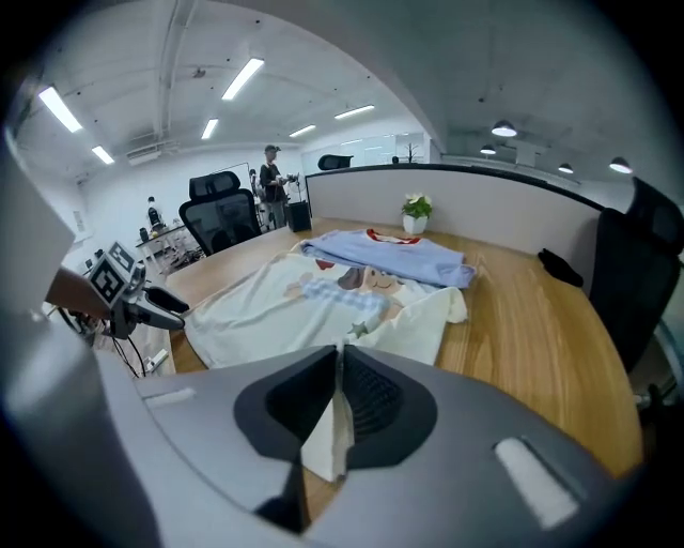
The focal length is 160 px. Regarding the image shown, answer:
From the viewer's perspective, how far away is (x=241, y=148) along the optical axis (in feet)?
13.570

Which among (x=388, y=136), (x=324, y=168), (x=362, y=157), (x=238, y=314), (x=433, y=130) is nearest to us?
(x=238, y=314)

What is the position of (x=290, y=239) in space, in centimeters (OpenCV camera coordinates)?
(-20.9, -11.5, 62.4)

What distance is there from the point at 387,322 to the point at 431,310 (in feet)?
0.228

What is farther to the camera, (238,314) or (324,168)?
(324,168)

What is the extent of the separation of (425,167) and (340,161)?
0.961 m

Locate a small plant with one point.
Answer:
[416, 211]

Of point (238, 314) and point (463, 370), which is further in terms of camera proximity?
point (238, 314)

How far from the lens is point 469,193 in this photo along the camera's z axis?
0.457 meters

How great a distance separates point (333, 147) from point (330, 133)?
53.3cm

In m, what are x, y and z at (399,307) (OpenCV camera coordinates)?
(0.093, 0.065, 0.254)

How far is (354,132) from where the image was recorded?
431.1 cm

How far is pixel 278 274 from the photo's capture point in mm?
378

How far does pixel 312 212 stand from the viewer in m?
0.968

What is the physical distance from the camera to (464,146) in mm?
3761

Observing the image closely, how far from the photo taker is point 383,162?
436.3cm

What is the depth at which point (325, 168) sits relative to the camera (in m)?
1.283

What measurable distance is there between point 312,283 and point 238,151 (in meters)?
6.403
